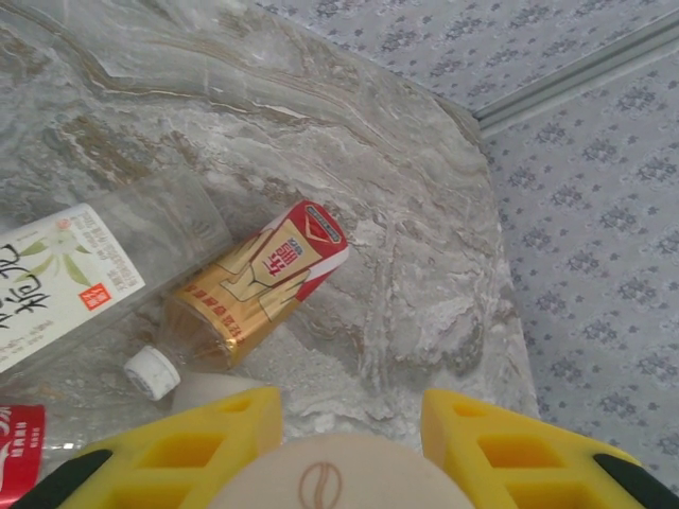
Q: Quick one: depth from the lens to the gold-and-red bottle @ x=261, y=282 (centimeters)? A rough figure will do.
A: About 28 centimeters from the camera.
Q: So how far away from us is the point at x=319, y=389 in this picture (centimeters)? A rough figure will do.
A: It's 38 centimeters away.
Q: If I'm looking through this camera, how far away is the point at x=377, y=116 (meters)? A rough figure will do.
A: Somewhere near 0.53 meters.
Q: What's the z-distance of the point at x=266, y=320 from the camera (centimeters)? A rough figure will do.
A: 28 centimeters from the camera.
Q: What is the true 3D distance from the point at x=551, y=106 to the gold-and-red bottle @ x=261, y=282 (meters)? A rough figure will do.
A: Roughly 0.67 meters in a straight line.
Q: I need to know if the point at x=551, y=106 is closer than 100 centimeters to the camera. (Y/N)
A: Y.
